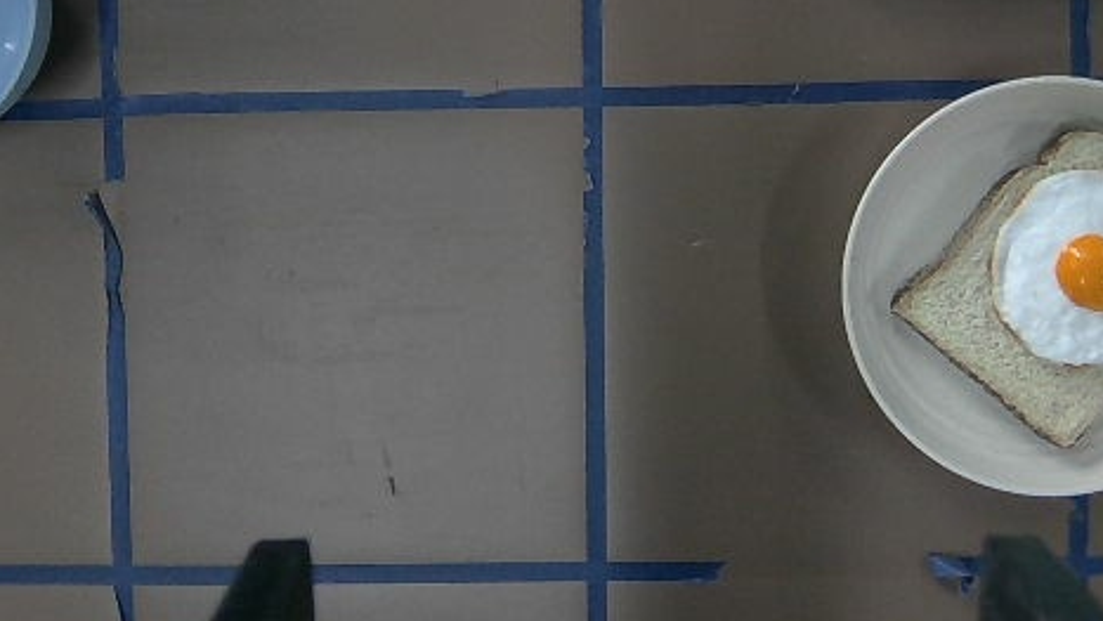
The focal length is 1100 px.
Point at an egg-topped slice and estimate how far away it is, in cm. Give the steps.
Location: (1090, 263)
Opposite edges: (1091, 171), (1091, 362)
Span in the image = 362 − 171 = 191 px
Real span ≈ 9.0 cm
Distance = focal length × real span ÷ span in the image = 1100 × 9.0 ÷ 191 = 51.8 cm
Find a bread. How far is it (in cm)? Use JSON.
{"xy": [948, 305], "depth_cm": 52.1}
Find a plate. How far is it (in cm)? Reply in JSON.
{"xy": [988, 133], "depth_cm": 52.8}
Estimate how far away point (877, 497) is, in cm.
54.5
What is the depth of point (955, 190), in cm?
53.4
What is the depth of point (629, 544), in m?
0.547
